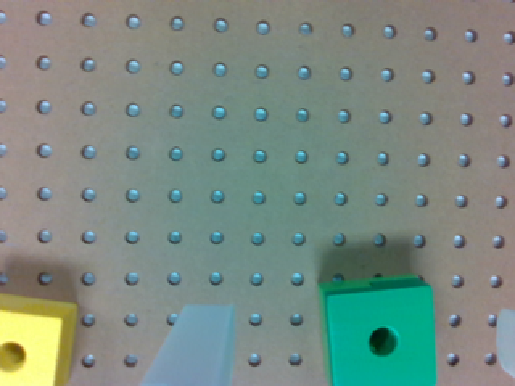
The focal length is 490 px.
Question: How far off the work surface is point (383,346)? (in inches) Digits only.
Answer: 0.8

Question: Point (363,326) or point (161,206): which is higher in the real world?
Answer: point (363,326)

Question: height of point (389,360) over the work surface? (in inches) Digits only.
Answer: 1.2

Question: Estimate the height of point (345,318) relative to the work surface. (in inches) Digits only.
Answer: 1.2

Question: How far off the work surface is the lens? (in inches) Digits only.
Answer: 11.8

